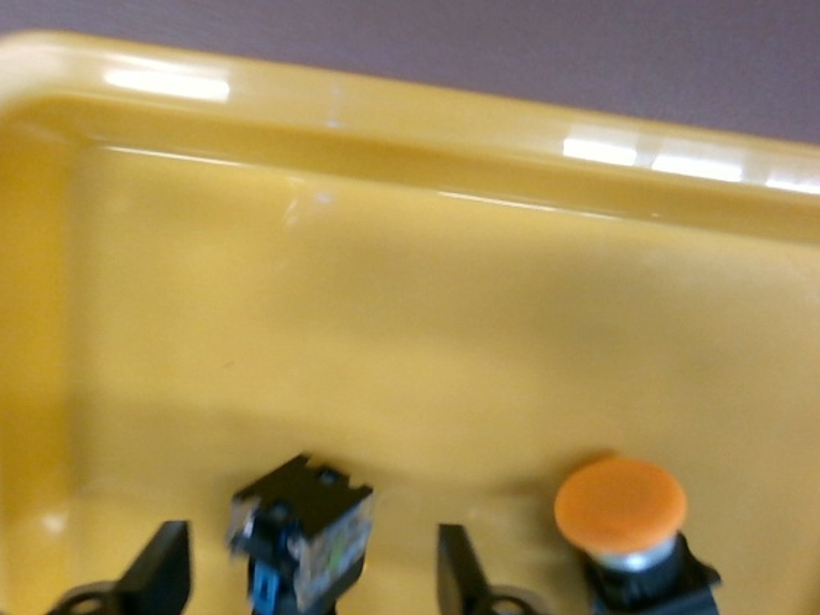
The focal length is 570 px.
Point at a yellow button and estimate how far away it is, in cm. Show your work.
Position in the image: (623, 504)
Edge pixels: (620, 457), (620, 554)
Span in the image = 554 − 457 = 97 px
Actual span ≈ 3.1 cm
Distance from the camera = focal length × actual span / span in the image = 570 × 3.1 / 97 = 18.2 cm
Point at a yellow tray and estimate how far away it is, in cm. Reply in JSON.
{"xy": [210, 267], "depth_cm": 17.3}
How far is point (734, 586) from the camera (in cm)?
21.3
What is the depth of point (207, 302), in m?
0.18
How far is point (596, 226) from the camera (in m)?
0.17
